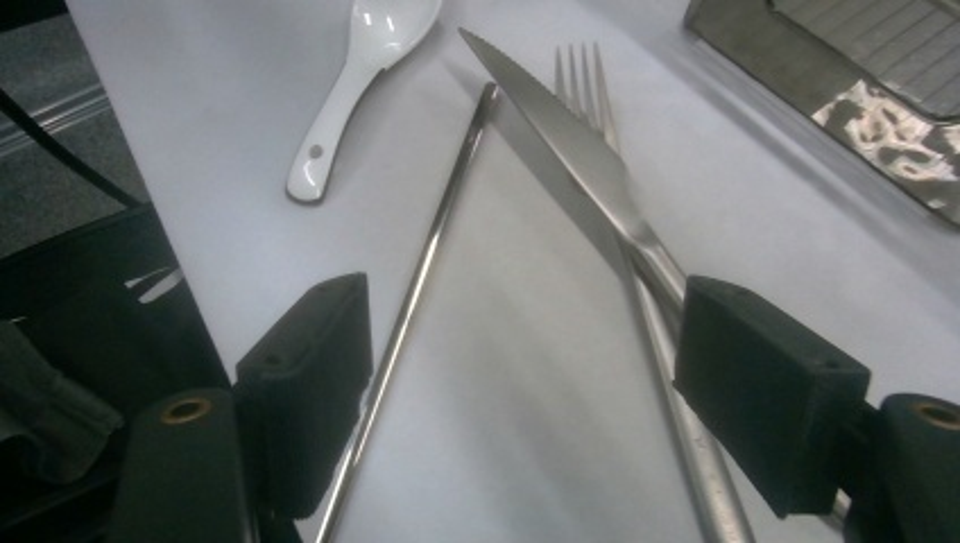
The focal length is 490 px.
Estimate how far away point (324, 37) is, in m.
0.24
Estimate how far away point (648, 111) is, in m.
0.22
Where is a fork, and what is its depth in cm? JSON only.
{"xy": [580, 91], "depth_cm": 22.2}
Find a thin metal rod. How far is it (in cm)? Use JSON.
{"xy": [487, 98], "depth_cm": 22.1}
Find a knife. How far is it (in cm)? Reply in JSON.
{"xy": [594, 164], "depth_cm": 18.8}
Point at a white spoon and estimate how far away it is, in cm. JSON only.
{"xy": [379, 28], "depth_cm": 24.1}
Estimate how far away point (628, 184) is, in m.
0.18
